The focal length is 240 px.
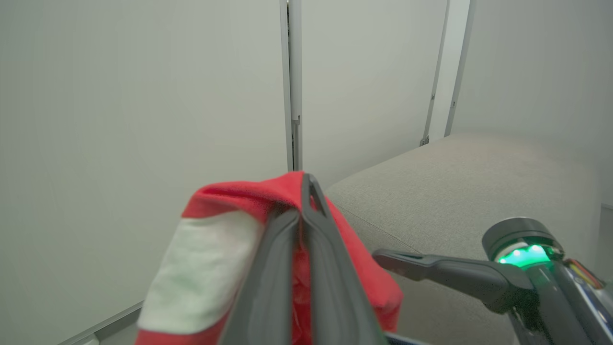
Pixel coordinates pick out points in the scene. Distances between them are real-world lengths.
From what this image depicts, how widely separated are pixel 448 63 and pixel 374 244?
1.216 m

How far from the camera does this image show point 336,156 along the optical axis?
1.043m

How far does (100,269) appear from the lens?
0.560m

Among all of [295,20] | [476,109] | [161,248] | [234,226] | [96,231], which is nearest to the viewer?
[234,226]

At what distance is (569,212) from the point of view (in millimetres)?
500

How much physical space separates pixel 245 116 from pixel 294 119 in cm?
19.2

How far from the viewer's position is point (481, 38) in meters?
1.108

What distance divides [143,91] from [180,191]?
0.884 ft

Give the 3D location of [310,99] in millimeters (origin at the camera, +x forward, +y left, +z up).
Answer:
(845, -13, 236)

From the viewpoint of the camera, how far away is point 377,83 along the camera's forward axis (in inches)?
41.66

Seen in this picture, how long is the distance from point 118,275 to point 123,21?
60.9 centimetres

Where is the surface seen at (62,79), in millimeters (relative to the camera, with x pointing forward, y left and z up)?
(424, 469, 165)

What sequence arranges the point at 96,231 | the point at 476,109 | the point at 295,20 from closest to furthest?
1. the point at 96,231
2. the point at 295,20
3. the point at 476,109

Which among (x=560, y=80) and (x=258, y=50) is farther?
(x=560, y=80)

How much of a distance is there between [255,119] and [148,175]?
1.080 ft

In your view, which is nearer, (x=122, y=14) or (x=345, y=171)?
(x=122, y=14)

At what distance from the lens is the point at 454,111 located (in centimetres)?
129.8

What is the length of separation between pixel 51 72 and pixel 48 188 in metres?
0.232

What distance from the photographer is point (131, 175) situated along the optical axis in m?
0.550

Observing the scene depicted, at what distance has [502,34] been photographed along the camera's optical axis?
1.038 metres

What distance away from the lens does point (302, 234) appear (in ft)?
0.260

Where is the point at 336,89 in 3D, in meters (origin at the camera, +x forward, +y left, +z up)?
(0.913, -0.119, 0.295)

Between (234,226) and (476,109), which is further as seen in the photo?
(476,109)
